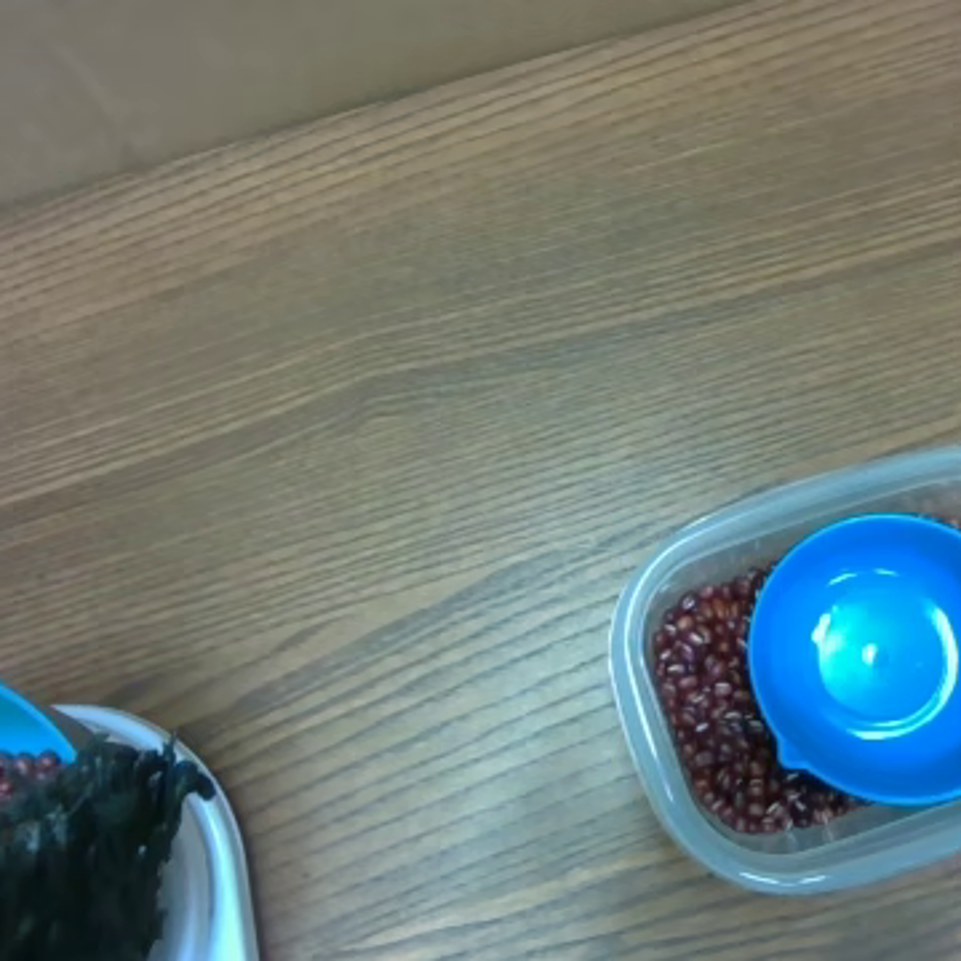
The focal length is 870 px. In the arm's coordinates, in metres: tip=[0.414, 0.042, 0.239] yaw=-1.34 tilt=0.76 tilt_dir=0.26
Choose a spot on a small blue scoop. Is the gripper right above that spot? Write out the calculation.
Small blue scoop: at (892, 655)
Going straight down, the gripper lands at: (626, 777)
Error right in the picture ≈ 0.090 m
Error up in the picture ≈ 0.039 m
Picture right, in the arm's axes = (cos(yaw), sin(yaw)) = (cos(-1.34), sin(-1.34)) = (0.229, -0.973)
Picture up, in the arm's axes = (-sin(yaw), cos(yaw)) = (0.973, 0.229)
Move = error right × picture right + error up × picture up = 0.090 × (0.229, -0.973) + 0.039 × (0.973, 0.229) = (0.059, -0.079) m
New position = tip + move = (0.414, 0.042) + (0.059, -0.079) = (0.473, -0.037) m
Length of the move = √(0.059² + (-0.079)²) = 0.099 m
Lined up (within 0.02 m)? 0.099 ≥ 0.02, so no
